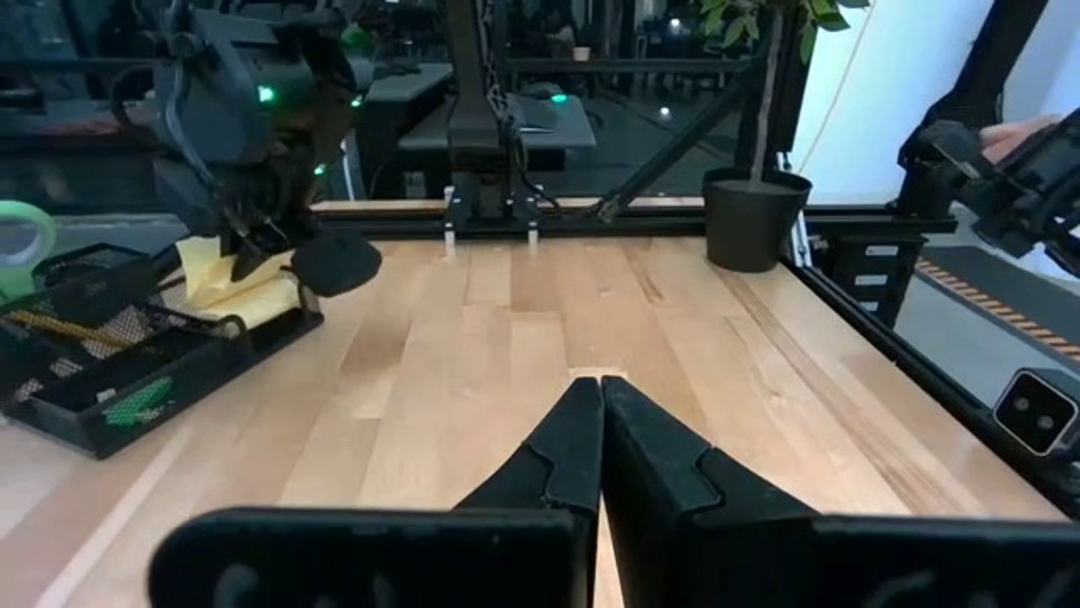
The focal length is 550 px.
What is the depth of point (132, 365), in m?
0.411
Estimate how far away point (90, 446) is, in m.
0.345
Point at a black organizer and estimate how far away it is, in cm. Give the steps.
Position in the image: (113, 360)
Opposite edges: (91, 247), (190, 404)
Apparent size = sqrt((190 - 91)**2 + (404 - 247)**2) = 186 px
Physical size ~ 14.4 cm
Depth = focal length * physical size / apparent size = 550 * 14.4 / 186 = 42.6 cm
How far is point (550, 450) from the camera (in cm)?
7.2
